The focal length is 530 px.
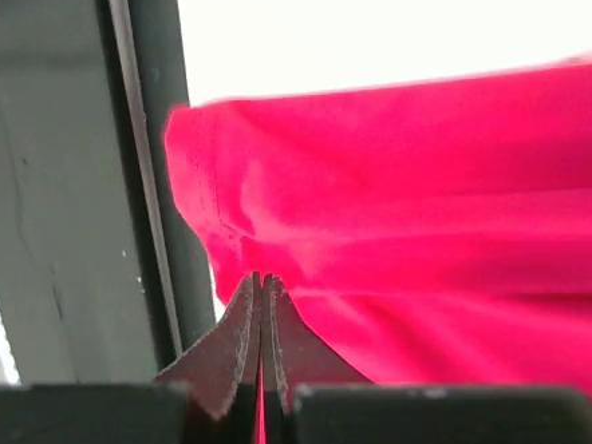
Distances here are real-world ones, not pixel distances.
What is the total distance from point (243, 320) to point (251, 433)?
4.6 cm

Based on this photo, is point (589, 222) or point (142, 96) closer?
point (589, 222)

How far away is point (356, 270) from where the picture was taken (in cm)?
19.7

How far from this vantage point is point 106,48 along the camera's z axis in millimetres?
222

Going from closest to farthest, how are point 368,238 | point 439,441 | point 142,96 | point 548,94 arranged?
point 439,441 < point 548,94 < point 368,238 < point 142,96

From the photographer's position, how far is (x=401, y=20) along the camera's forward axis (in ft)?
0.576

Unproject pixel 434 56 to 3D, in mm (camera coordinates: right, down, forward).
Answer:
(46, -55, 176)

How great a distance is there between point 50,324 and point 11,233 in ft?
0.188

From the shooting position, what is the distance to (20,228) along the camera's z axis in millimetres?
275

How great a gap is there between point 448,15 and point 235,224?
10.2 centimetres

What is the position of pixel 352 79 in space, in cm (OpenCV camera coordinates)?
(2.0, -5.1, 18.9)

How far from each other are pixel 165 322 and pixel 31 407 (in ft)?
0.832

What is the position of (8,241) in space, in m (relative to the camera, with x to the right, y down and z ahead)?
(-0.160, 0.011, 0.283)

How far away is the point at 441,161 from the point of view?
176 millimetres

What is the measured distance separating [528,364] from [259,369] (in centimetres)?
14.0

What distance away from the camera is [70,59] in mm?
228

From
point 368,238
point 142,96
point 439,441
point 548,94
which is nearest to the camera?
point 439,441

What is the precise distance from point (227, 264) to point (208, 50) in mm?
86

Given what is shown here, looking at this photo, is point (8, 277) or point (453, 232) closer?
point (453, 232)

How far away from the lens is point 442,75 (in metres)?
0.177

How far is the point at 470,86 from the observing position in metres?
0.170

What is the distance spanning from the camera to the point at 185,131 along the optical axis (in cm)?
19.4
